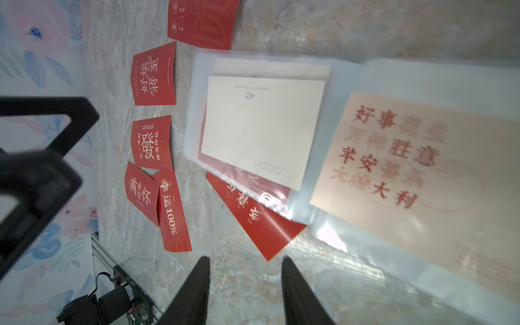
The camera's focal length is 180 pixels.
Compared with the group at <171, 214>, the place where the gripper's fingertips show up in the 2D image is lower.
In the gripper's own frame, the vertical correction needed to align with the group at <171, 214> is 14.4 cm down.
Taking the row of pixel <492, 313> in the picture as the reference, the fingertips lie above it.
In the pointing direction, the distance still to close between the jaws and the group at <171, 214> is 20.0 cm.
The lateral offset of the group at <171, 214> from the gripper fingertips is 14.6 cm to the left.
